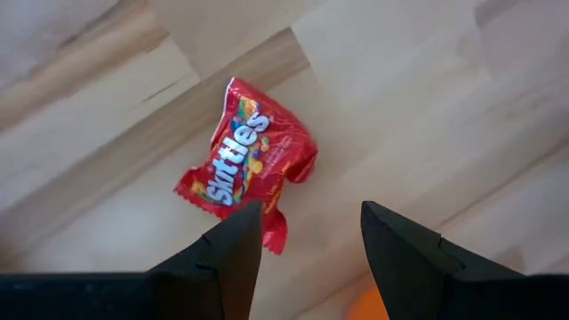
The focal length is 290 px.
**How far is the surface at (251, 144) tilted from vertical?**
65 degrees.

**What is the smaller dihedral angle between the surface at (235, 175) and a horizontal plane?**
22 degrees.

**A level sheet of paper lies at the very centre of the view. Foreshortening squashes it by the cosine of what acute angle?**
20 degrees.

